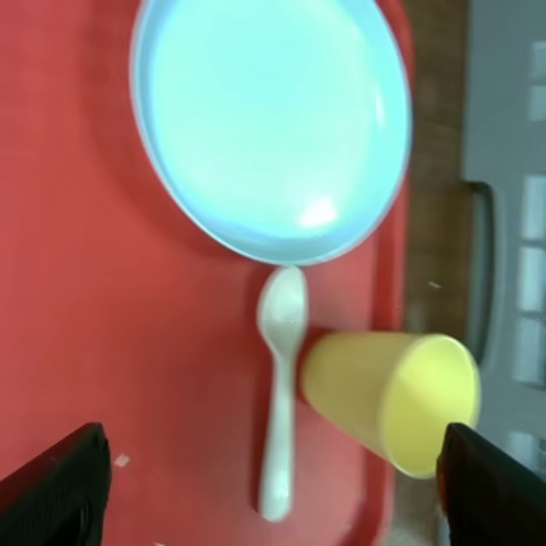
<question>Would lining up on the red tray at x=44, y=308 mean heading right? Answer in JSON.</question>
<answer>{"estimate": false}</answer>
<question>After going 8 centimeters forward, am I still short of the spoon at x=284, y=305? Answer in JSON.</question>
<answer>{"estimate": true}</answer>
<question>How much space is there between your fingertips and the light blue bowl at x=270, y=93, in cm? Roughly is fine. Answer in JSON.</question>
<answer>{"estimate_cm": 24}</answer>
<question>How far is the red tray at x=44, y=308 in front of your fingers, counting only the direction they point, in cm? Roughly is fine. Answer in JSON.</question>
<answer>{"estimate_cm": 13}</answer>
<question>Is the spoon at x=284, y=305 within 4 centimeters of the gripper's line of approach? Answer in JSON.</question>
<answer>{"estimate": false}</answer>
